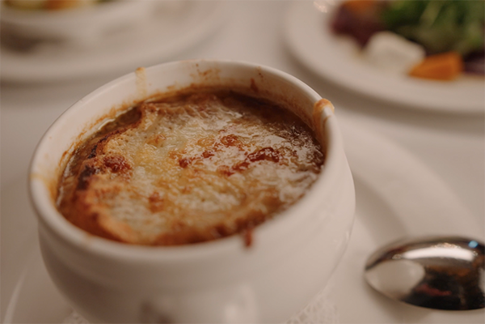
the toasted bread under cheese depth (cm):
23.7
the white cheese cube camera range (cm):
38.2
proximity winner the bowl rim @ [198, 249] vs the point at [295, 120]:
bowl rim @ [198, 249]
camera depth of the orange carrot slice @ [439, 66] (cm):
37.6
